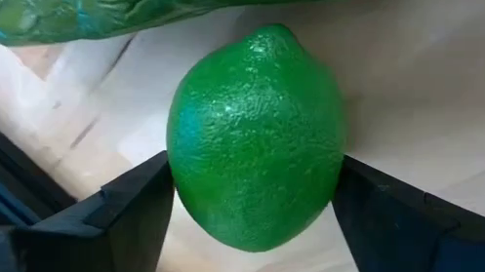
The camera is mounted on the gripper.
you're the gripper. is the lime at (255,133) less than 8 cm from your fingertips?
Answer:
yep
